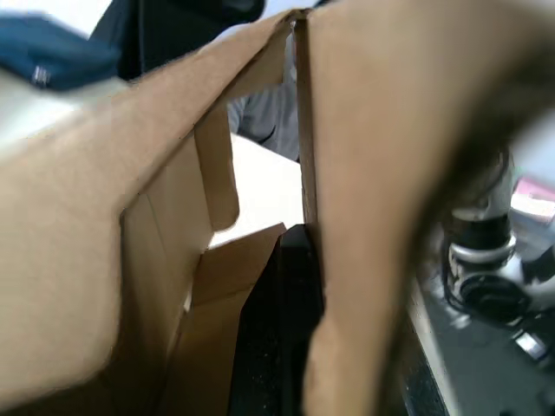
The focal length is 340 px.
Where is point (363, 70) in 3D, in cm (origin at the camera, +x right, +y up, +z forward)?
(2.0, 3.1, 7.8)

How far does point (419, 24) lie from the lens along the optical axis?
8.0cm

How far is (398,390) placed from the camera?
63 mm

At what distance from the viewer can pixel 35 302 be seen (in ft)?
0.232

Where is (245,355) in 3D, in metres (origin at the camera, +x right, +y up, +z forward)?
(-0.006, -0.028, 0.064)

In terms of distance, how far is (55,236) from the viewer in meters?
0.073

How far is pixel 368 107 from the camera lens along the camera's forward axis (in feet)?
0.252

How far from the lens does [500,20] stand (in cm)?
8.7

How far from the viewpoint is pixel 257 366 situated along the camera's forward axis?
2.49 inches

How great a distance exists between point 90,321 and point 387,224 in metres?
0.068

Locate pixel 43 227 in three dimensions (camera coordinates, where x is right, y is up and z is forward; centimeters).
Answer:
(-5.0, -0.5, 7.2)

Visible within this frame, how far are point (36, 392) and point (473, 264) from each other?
1.312 ft

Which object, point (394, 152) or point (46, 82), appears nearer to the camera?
point (394, 152)

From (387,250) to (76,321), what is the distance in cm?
6.9

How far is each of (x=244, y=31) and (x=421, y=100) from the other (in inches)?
1.63

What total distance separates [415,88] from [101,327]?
0.287 feet

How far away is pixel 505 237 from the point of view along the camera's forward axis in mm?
359

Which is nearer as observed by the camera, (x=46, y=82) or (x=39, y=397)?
(x=39, y=397)

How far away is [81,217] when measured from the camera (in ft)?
0.239

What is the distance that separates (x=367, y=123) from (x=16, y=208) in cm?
7.8
